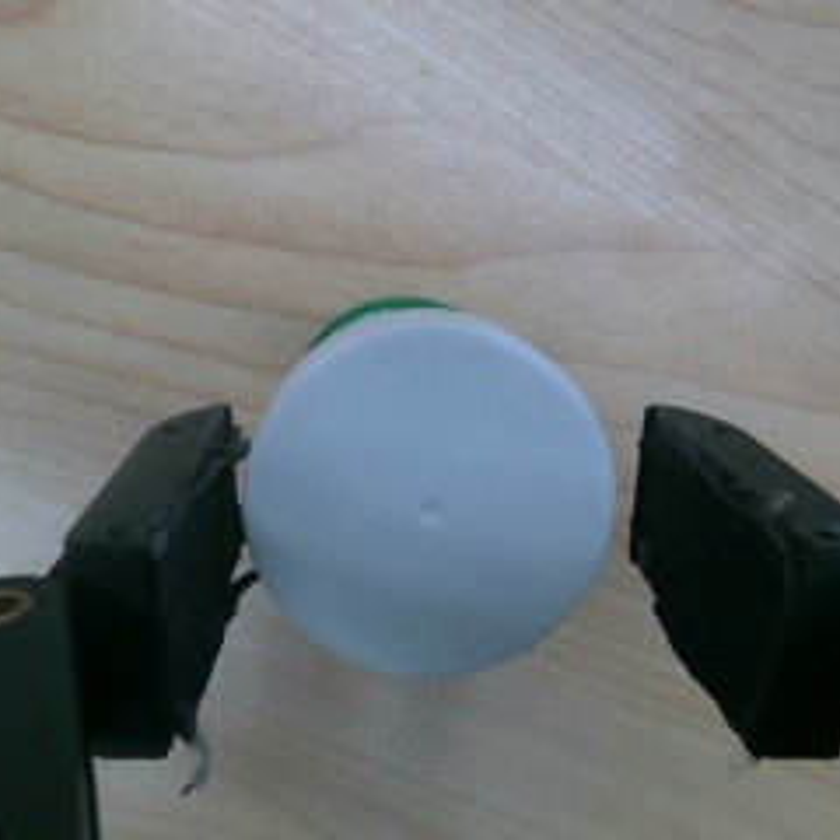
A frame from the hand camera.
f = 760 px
Width-wise, the white round cap seen at (432, 477) comes in at 3.9 cm.
In this image, the depth of the white round cap seen at (432, 477) is roughly 8.0 cm.
